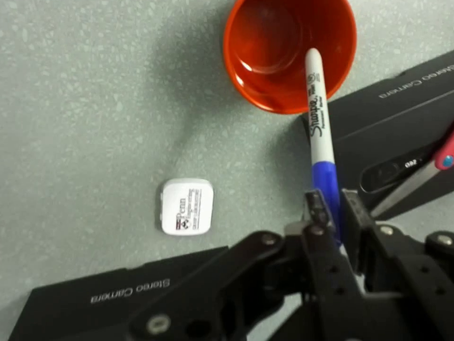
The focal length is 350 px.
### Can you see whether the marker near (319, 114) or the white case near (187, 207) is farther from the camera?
the white case

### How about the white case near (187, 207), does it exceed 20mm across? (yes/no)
yes

